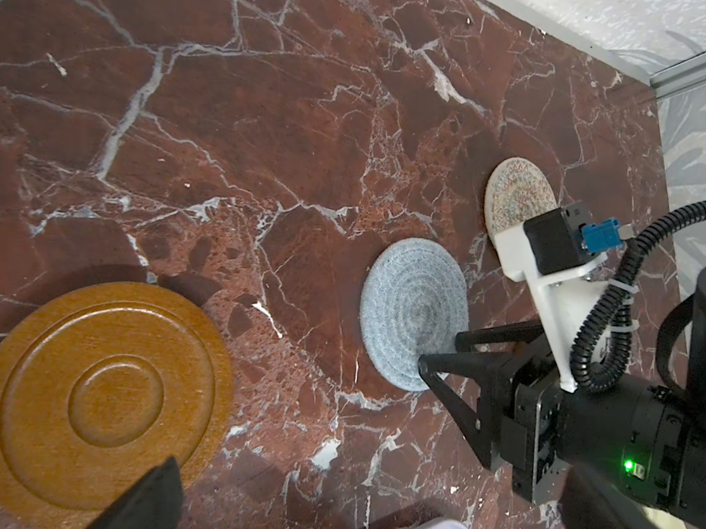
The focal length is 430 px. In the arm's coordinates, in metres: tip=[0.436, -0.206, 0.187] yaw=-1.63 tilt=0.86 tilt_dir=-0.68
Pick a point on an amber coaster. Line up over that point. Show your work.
Amber coaster: at (101, 400)
Where the gripper would land: (194, 403)
Error right in the picture ≈ -0.043 m
Error up in the picture ≈ 0.004 m
Picture right, in the arm's axes = (cos(yaw), sin(yaw)) = (cos(-1.63), sin(-1.63)) = (-0.059, -0.998)
Picture up, in the arm's axes = (-sin(yaw), cos(yaw)) = (0.998, -0.059)
Move = error right × picture right + error up × picture up = -0.043 × (-0.059, -0.998) + 0.004 × (0.998, -0.059) = (0.007, 0.043) m
Target = tip + move = (0.436, -0.206) + (0.007, 0.043) = (0.443, -0.163) m
Length of the move = √(0.007² + 0.043²) = 0.044 m
Already lined up (within 0.02 m)? 0.044 ≥ 0.02, so no
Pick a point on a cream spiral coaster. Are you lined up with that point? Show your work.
Cream spiral coaster: at (519, 193)
Where the gripper would land: (194, 403)
Error right in the picture ≈ 0.283 m
Error up in the picture ≈ 0.158 m
Picture right, in the arm's axes = (cos(yaw), sin(yaw)) = (cos(-1.63), sin(-1.63)) = (-0.059, -0.998)
Picture up, in the arm's axes = (-sin(yaw), cos(yaw)) = (0.998, -0.059)
Move = error right × picture right + error up × picture up = 0.283 × (-0.059, -0.998) + 0.158 × (0.998, -0.059) = (0.141, -0.292) m
Target = tip + move = (0.436, -0.206) + (0.141, -0.292) = (0.577, -0.498) m
Length of the move = √(0.141² + (-0.292)²) = 0.324 m
Lined up (within 0.02 m)? 0.324 ≥ 0.02, so no
